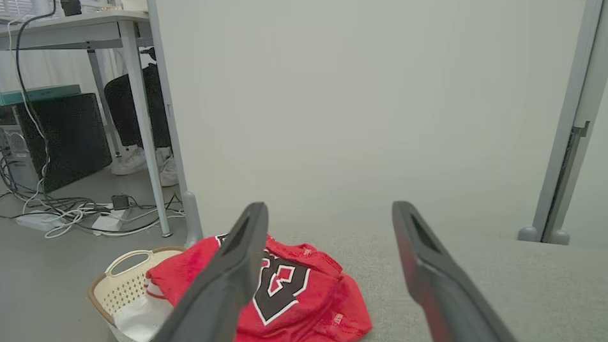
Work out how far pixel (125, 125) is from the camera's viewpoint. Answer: 161.7 cm
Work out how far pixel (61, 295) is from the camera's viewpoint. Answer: 97.9 cm
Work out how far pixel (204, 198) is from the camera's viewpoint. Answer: 103.1 cm
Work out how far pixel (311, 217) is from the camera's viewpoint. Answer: 91.9 cm
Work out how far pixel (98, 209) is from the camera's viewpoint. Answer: 143.9 cm
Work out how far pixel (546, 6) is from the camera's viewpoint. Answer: 58.4 cm
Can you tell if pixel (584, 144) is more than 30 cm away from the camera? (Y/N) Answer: Y
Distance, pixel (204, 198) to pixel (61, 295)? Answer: 51.2 cm
